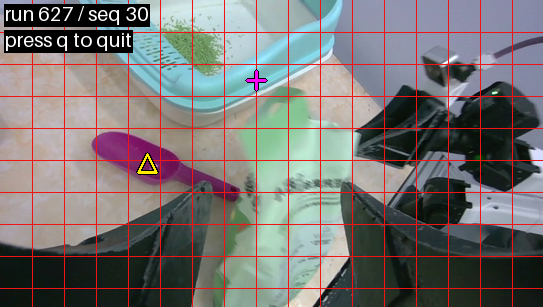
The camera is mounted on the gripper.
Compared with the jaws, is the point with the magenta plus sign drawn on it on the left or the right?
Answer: Left
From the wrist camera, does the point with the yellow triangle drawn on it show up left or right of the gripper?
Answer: Left
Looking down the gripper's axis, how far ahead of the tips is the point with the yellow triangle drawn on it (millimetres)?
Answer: 184 mm
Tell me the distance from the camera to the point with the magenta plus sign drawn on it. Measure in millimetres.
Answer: 477 mm
